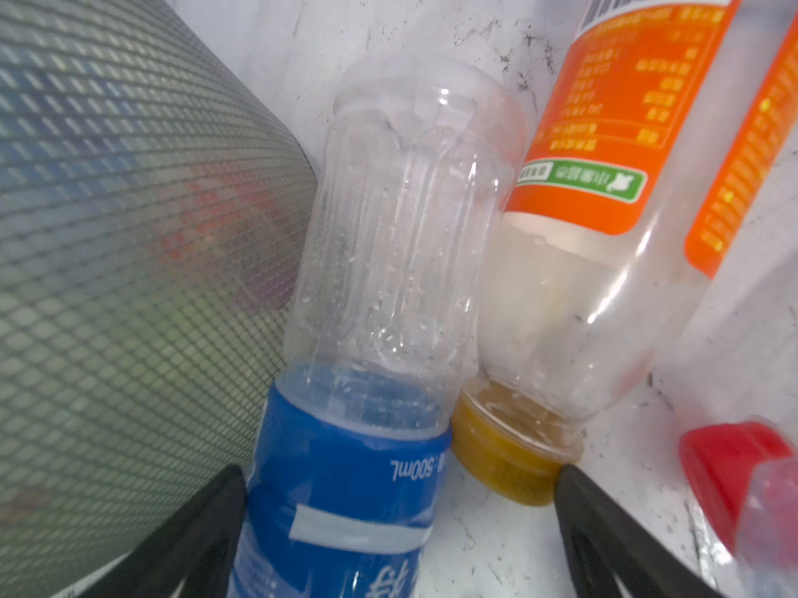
1. What's the left-right and up-down distance between where the gripper is pointing and the white-and-orange-label bottle at 683,85 in centimetres? Round it. Don't use digits.
six centimetres right / nine centimetres up
2. How distant is the blue label at 340,546 from the gripper fingertips in centimetres? Round it. Don't use digits.
two centimetres
3. Would the gripper still be short of the white-and-orange-label bottle at 683,85 after advancing 1 centimetre in the direction it points? Answer yes or no.
yes
